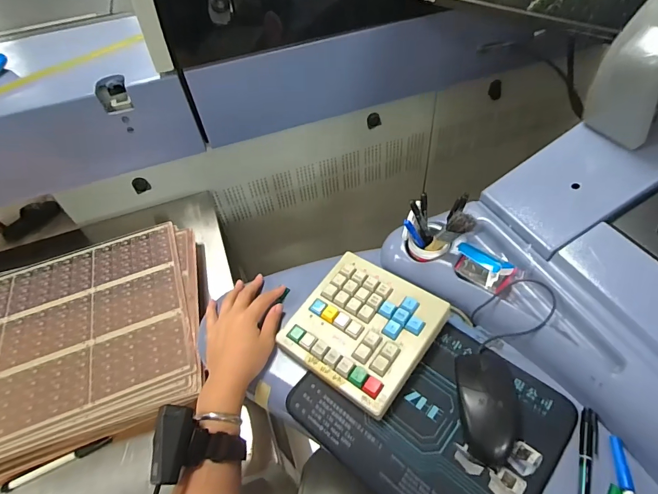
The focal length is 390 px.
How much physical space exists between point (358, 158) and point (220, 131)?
37.0 cm

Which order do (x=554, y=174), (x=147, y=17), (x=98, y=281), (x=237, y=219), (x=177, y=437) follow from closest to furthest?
(x=177, y=437) < (x=554, y=174) < (x=147, y=17) < (x=98, y=281) < (x=237, y=219)

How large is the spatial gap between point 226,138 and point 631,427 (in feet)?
2.480

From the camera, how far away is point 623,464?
0.371 metres

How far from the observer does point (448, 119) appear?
0.992 m

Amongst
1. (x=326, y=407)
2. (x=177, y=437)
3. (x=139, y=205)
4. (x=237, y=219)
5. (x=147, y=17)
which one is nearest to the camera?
(x=177, y=437)

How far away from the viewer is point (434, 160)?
1067 mm

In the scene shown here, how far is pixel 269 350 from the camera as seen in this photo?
1.600 feet

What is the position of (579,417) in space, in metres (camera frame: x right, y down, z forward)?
(0.263, 0.179, 0.404)

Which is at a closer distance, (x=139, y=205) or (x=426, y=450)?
(x=426, y=450)

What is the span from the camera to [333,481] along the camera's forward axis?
59.0 centimetres

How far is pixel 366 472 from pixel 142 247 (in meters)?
0.564

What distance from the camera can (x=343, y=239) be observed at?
3.748 feet

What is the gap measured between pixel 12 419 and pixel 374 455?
515 mm

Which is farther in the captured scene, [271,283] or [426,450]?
[271,283]

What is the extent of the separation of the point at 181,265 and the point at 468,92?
2.566 ft

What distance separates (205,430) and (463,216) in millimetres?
359

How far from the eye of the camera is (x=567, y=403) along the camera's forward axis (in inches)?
16.37

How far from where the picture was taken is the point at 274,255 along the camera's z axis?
104.9cm

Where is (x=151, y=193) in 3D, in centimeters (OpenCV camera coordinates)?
(-38.8, -11.7, 84.2)

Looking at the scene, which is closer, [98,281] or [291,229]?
[98,281]

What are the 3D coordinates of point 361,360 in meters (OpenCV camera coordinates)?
(0.037, 0.131, 0.446)

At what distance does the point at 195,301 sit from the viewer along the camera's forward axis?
65.1 centimetres
